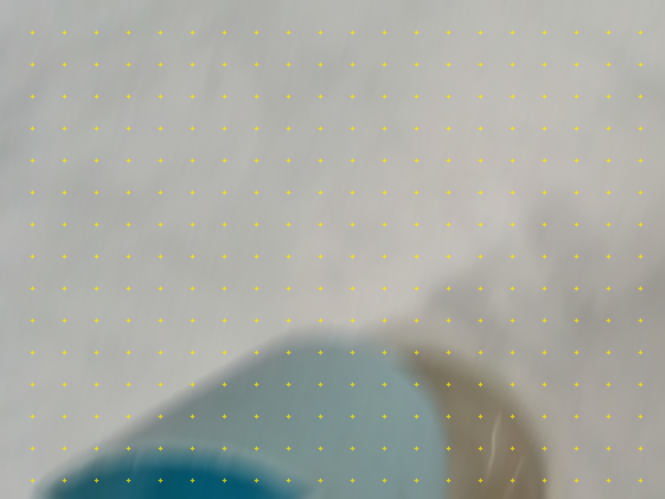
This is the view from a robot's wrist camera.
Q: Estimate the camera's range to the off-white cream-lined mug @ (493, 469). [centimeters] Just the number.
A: 30.0
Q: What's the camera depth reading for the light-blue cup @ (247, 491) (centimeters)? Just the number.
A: 21.6
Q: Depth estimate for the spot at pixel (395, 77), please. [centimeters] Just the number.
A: 34.3
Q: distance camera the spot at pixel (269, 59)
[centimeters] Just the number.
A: 34.7
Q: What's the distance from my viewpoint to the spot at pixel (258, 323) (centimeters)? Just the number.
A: 33.6
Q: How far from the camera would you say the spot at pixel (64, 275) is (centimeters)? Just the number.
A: 34.2
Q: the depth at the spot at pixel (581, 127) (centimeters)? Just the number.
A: 33.6
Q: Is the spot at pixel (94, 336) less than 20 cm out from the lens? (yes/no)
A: No
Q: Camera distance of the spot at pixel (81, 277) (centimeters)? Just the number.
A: 34.1
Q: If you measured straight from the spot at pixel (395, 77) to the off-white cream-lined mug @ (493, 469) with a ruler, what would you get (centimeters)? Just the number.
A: 15.8
